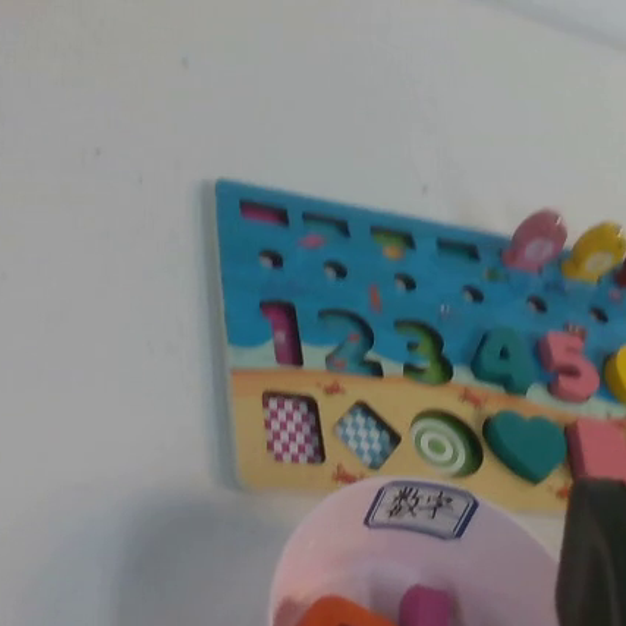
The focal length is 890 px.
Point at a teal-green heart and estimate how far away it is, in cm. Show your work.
Pixel: (529, 447)
Endpoints: (500, 412), (554, 466)
Size in the image = sqrt((554 - 500)**2 + (466 - 412)**2) = 76 px
Physical size ~ 3.3 cm
Distance from the camera = focal length * physical size / size in the image = 890 * 3.3 / 76 = 38.6 cm
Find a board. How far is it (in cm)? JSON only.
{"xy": [399, 345], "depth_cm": 41.9}
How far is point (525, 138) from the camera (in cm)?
60.1
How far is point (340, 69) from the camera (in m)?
0.575
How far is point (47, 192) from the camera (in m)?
0.409
